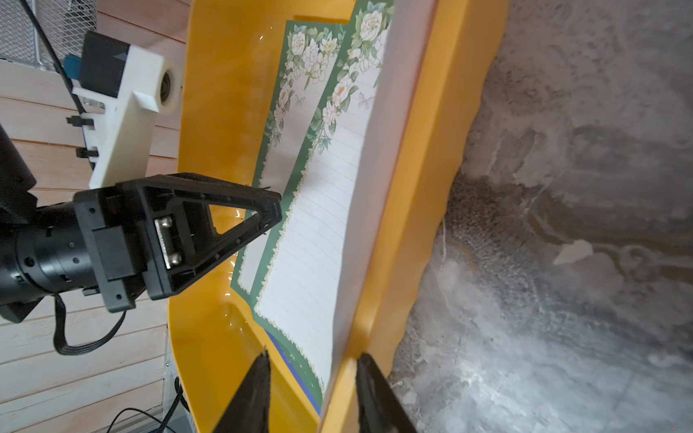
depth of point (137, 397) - 57.2 cm
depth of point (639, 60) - 10.6 cm
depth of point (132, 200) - 13.4 cm
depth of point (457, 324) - 14.7 cm
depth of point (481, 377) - 14.1 cm
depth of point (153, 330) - 54.7 cm
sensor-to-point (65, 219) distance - 13.9 cm
